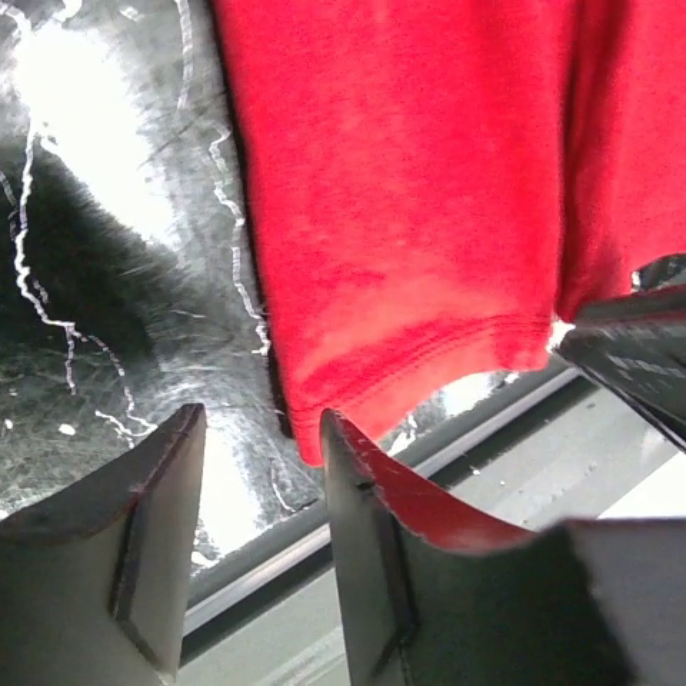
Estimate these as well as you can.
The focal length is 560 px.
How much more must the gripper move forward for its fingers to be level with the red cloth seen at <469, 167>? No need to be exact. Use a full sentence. In the pointing direction, the distance still to close between the jaws and the red cloth seen at <469, 167> is 7 centimeters.
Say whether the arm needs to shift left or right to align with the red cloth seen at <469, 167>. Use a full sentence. To center on the red cloth seen at <469, 167>, the arm must translate right.
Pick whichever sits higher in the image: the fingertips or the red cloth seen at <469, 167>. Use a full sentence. The red cloth seen at <469, 167> is higher in the image.
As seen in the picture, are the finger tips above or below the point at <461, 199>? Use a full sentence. In the picture, the finger tips are below the point at <461, 199>.
